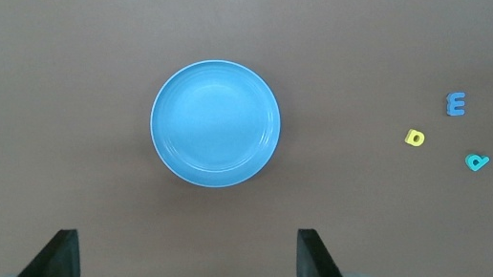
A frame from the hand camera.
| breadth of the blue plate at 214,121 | 0.196 m |
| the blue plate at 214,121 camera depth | 0.583 m |
